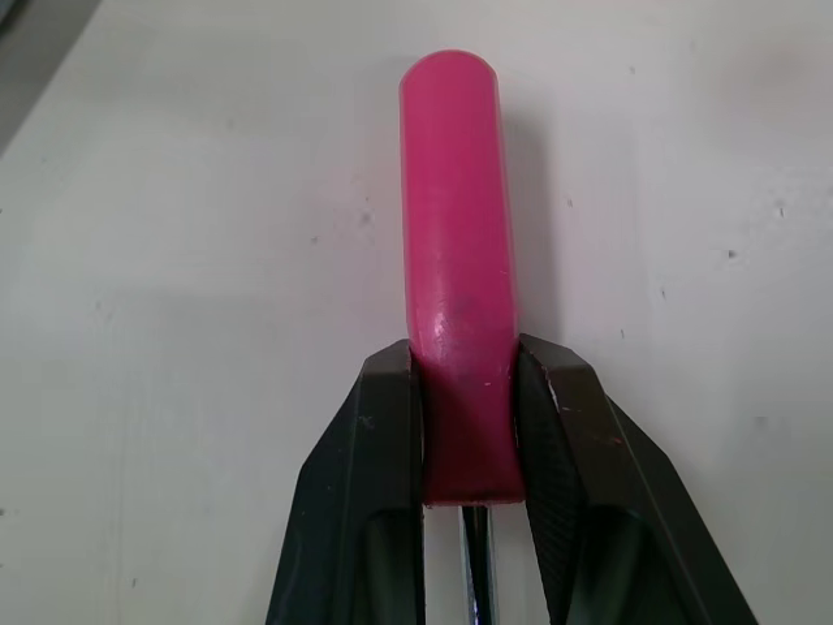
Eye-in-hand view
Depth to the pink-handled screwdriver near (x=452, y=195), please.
About 94 mm.
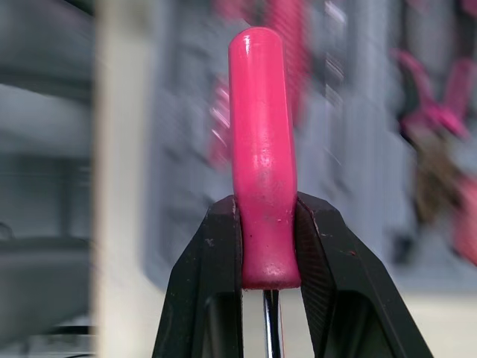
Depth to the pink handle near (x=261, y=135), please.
About 90 mm.
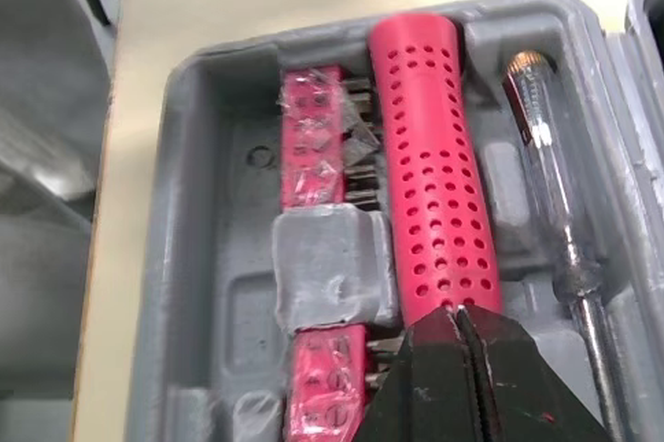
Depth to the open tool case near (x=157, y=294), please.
About 129 mm.
